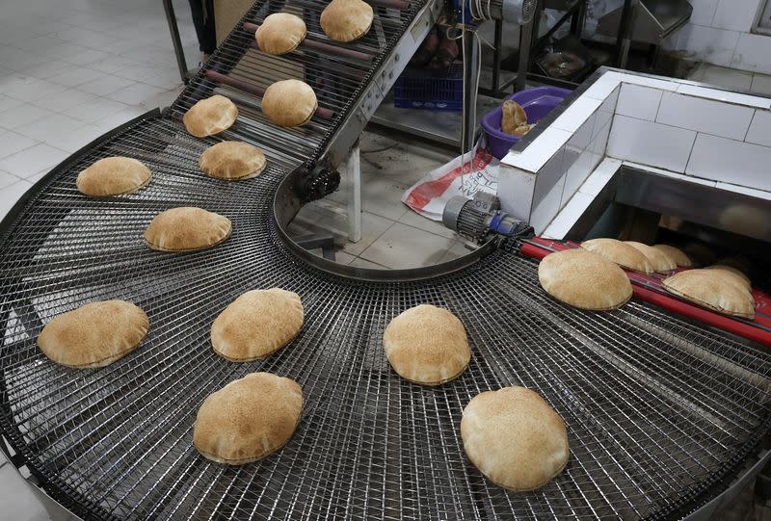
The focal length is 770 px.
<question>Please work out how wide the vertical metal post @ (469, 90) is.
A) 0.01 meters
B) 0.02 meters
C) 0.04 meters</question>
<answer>C) 0.04 meters</answer>
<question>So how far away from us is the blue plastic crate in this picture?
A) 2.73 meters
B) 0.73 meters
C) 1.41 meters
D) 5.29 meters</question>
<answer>A) 2.73 meters</answer>
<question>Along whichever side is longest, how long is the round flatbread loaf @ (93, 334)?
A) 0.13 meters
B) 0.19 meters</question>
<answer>B) 0.19 meters</answer>
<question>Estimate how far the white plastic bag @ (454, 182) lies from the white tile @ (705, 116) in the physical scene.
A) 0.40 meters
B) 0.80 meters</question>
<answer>B) 0.80 meters</answer>
